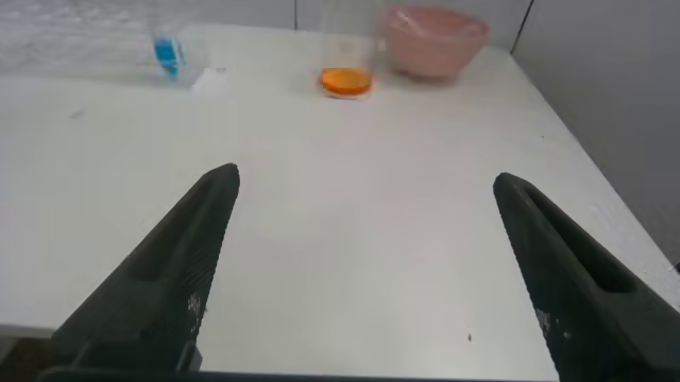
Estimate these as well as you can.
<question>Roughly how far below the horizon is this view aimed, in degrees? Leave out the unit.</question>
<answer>43</answer>
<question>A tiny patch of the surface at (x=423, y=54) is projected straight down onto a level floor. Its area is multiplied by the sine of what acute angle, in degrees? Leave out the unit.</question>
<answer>17</answer>
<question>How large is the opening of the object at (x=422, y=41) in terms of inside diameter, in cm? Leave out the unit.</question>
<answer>14.0</answer>
